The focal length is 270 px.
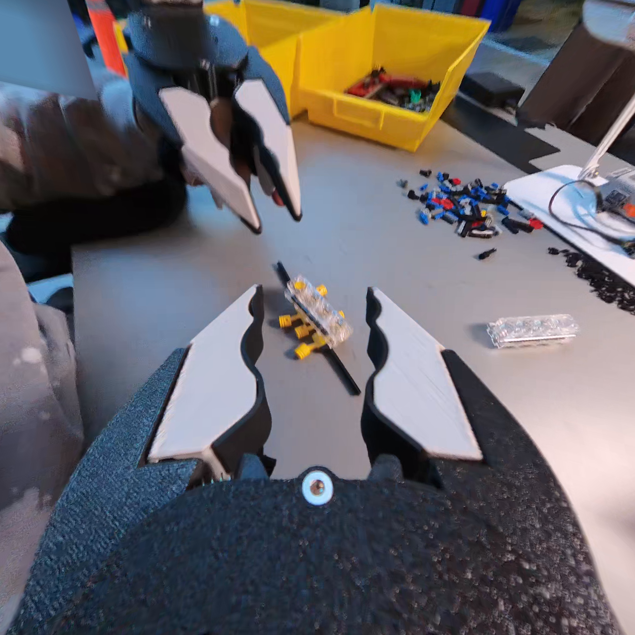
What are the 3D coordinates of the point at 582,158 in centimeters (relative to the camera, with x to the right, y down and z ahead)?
(41.5, -24.9, 41.8)

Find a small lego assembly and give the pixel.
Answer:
[317,317]

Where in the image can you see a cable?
(567, 206)

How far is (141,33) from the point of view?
166mm

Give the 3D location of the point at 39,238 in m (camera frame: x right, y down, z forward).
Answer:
(-0.276, -0.078, 0.264)

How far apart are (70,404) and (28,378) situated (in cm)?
3.4

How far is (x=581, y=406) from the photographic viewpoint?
8.09 inches

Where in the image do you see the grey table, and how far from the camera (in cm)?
[395,261], 28.2 cm

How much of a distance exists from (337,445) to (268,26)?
712 mm

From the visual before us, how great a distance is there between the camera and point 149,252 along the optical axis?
0.27 m

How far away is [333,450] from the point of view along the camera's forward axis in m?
0.18

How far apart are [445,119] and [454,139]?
0.07m

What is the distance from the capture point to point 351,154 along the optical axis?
0.40 meters

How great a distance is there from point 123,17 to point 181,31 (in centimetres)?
257.3

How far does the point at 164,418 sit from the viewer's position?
0.227 ft

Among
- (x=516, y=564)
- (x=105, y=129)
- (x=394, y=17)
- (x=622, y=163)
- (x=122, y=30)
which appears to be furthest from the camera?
(x=394, y=17)

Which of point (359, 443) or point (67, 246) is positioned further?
point (67, 246)

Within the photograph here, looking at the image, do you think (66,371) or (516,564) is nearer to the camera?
(516,564)

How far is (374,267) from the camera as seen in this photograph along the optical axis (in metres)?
0.28

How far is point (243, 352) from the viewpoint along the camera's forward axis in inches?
3.58
